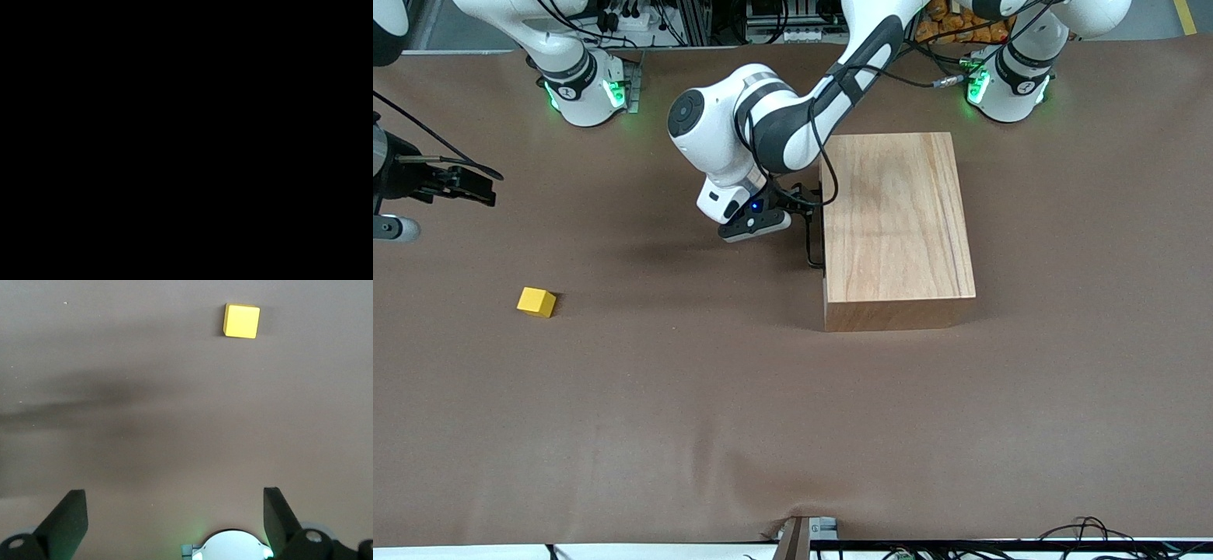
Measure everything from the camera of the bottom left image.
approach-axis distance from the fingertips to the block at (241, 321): 33.1 centimeters
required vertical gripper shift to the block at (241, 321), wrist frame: 12.1 centimeters up
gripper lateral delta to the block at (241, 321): 8.8 centimeters right
